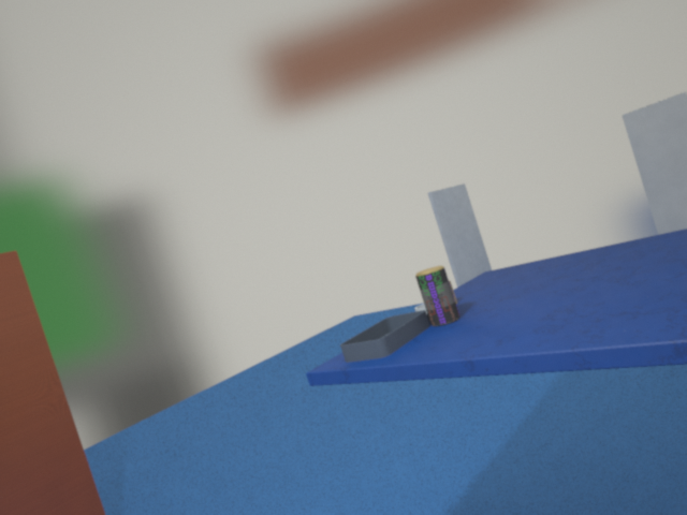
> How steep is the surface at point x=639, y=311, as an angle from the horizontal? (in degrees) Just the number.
0
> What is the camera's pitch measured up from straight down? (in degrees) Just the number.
89
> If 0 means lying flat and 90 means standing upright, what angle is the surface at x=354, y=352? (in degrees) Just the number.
90
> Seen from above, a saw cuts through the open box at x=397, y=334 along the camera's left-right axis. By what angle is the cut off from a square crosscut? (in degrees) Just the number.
38
